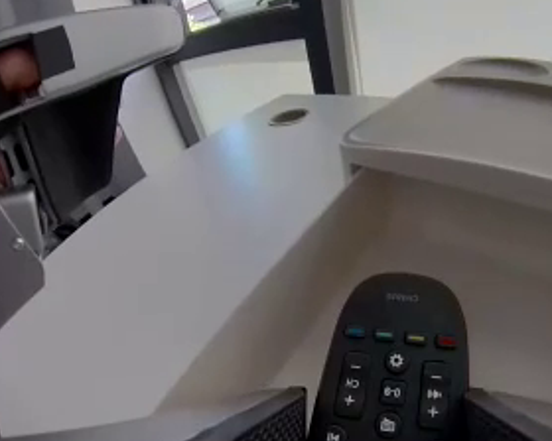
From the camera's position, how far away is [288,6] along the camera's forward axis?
784 millimetres

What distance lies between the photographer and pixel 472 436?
0.233ft

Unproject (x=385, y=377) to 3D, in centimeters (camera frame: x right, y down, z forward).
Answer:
(3.6, 5.6, 9.2)

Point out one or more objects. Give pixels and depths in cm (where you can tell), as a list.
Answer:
- grey lid tray (537, 142)
- round grommet (286, 115): 47.1 cm

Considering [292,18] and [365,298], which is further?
[292,18]

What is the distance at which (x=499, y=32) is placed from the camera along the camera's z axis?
0.479m

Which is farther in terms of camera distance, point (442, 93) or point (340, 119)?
point (340, 119)

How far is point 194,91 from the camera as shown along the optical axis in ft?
4.740

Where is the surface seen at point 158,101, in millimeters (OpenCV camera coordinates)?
(-569, -552, 1421)

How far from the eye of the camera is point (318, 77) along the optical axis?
813 millimetres

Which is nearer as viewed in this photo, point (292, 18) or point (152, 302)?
point (152, 302)

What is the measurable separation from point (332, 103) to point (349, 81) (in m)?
0.431

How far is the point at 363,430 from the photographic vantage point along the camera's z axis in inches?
3.36

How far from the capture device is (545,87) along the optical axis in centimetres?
14.8

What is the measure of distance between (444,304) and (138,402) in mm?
192

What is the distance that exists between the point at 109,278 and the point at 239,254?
14.0 cm

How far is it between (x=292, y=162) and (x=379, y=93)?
0.620 m

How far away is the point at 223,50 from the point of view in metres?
1.082
